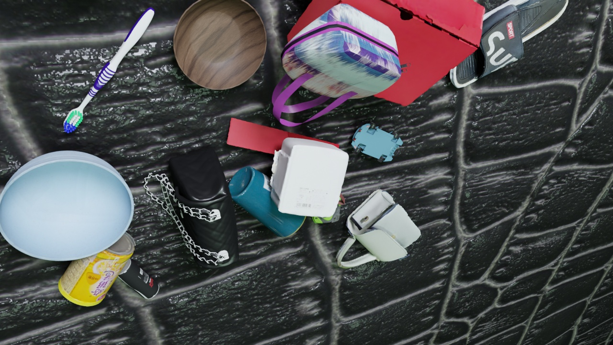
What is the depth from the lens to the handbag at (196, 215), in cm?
63.3
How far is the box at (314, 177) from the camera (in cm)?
67.7
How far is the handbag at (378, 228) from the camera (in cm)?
89.2
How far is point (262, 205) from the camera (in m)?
0.674
